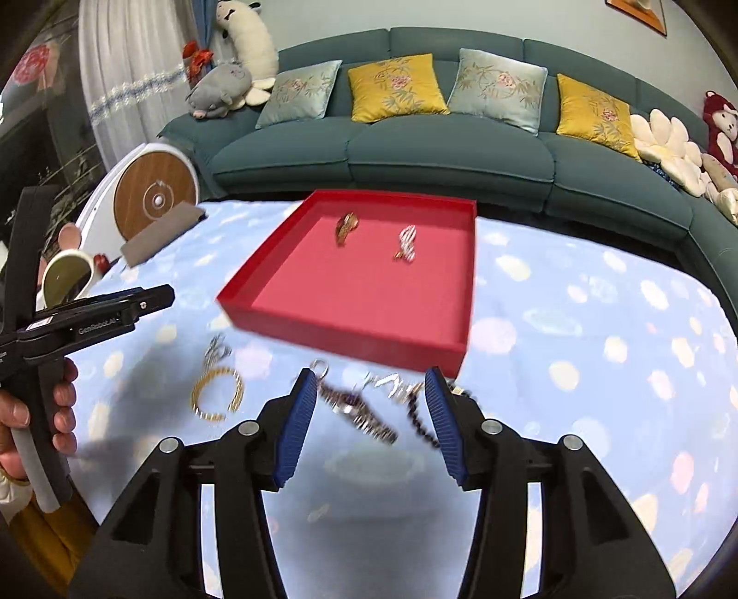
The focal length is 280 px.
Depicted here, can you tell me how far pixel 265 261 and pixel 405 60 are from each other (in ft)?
4.223

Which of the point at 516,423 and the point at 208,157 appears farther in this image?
the point at 208,157

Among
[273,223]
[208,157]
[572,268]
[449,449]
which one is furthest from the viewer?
[208,157]

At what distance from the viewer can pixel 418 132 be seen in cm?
84.8

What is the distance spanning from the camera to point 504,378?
0.733 ft

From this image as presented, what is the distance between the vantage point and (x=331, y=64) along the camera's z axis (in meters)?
1.069

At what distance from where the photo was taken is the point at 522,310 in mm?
273

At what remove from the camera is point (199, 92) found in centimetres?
87.9

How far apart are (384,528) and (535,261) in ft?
1.120

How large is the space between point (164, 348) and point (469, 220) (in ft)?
1.412

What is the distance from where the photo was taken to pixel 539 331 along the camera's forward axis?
25.1 cm

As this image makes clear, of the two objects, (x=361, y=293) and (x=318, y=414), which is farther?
(x=361, y=293)

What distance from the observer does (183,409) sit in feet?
0.731

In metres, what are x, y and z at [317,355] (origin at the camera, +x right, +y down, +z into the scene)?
(-0.049, 0.053, 0.261)

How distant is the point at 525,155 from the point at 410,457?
912 mm

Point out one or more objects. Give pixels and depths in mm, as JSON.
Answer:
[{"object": "watch", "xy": [364, 414], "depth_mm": 216}]

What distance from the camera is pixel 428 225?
0.390 m

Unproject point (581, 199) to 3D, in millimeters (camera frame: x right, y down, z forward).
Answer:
(687, -322, 688)
